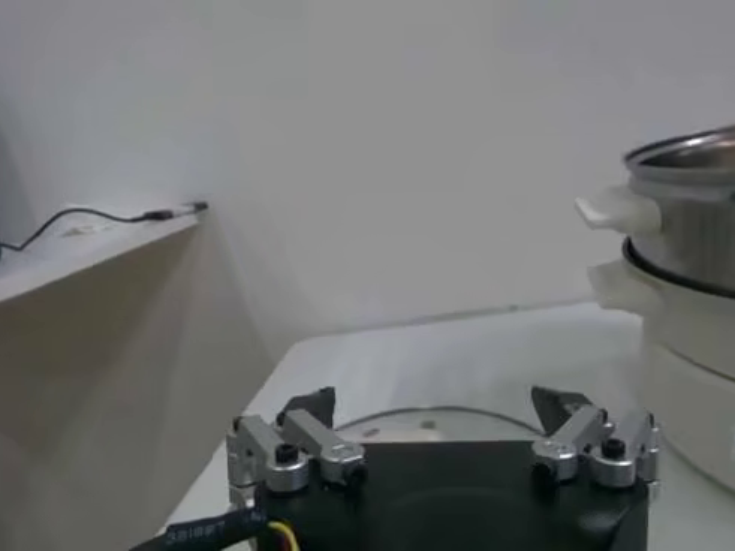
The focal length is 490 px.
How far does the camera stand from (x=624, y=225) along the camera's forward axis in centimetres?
31.5

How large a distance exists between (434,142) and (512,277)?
212mm

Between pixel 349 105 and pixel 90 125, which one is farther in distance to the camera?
pixel 90 125

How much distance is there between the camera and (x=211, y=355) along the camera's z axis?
31.07 inches

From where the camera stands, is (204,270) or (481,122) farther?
(204,270)

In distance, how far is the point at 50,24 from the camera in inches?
26.75

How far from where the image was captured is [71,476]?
2.997 feet

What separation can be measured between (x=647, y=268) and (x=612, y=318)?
303 mm

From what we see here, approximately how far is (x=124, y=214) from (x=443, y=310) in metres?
0.48

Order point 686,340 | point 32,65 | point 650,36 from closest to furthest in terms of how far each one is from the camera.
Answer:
1. point 686,340
2. point 650,36
3. point 32,65

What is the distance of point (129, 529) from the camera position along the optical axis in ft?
3.05

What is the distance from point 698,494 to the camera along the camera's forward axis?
310 mm

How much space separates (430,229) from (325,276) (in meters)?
0.17

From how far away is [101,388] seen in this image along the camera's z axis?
0.84 metres

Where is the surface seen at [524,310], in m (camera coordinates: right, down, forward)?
(0.221, 0.049, 0.672)

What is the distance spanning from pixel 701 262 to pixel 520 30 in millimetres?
421

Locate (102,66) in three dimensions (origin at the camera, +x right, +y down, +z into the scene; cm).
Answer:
(-35.1, -27.8, 68.4)

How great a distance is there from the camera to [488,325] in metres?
0.66

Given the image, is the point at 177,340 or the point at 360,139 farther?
the point at 177,340

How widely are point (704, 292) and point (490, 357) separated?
31.2 centimetres

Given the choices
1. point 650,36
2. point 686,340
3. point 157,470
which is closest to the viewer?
point 686,340

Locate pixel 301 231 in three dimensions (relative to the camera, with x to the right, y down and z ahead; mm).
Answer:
(-91, -62, 704)

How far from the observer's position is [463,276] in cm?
68.3
